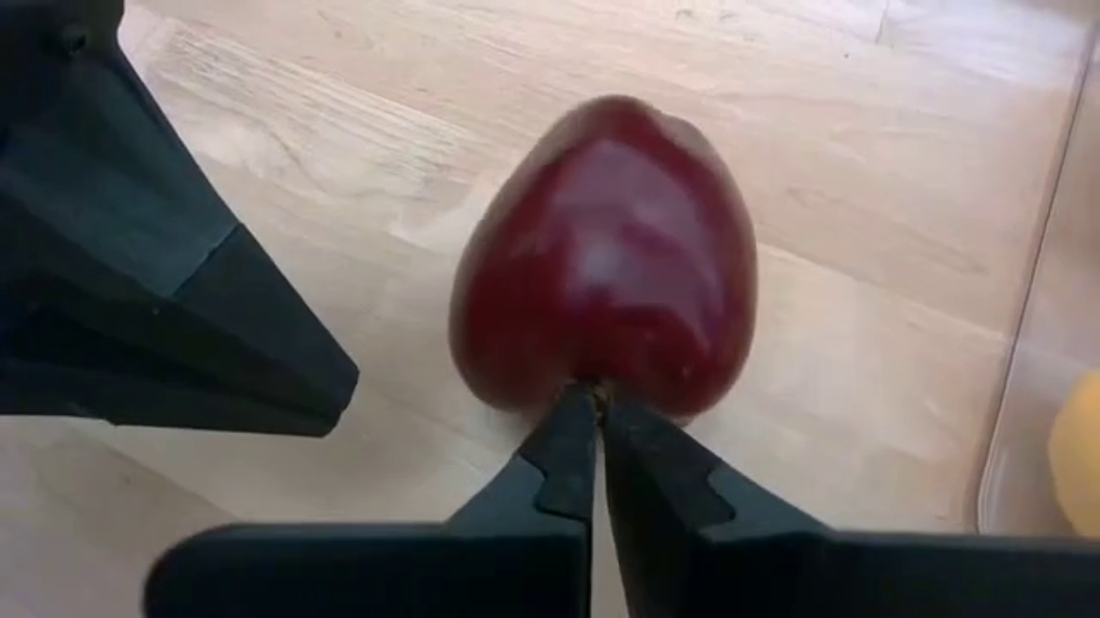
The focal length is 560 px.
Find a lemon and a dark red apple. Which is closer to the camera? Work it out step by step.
Lemon: at (1075, 435), depth: about 13.5 cm
Dark red apple: at (605, 297), depth: about 10.9 cm
Compare the depths: 10.9 < 13.5
Closer to the camera: dark red apple
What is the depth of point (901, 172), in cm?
18.6
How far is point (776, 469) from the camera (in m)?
0.15
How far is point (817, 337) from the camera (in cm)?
16.8
